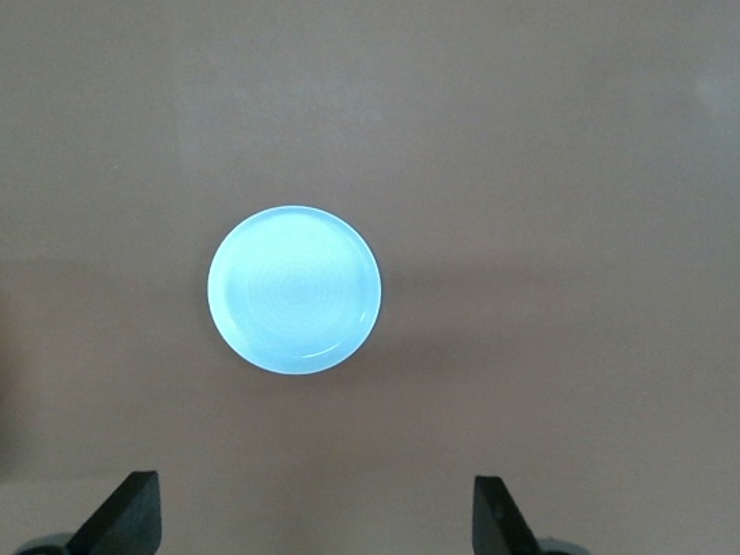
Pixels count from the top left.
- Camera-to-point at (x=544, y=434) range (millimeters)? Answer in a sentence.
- The image puts the point at (x=544, y=434) at a depth of 642 millimetres.
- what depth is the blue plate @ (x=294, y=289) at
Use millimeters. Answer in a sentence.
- The camera sees the blue plate @ (x=294, y=289) at a depth of 586 millimetres.
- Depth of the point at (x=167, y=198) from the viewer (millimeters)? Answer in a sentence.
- The point at (x=167, y=198) sits 561 millimetres from the camera.
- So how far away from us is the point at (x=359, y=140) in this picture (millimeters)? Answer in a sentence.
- The camera is separated from the point at (x=359, y=140) by 566 millimetres.
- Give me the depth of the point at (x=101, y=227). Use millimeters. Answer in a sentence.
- From where the picture was taken, the point at (x=101, y=227) is about 560 millimetres away.
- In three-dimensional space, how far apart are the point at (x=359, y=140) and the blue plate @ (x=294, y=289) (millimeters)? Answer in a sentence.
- Going straight from the point at (x=359, y=140) to the blue plate @ (x=294, y=289) covers 174 millimetres.
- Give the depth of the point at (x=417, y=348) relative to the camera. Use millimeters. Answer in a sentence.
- In camera coordinates, the point at (x=417, y=348) has a depth of 611 millimetres.
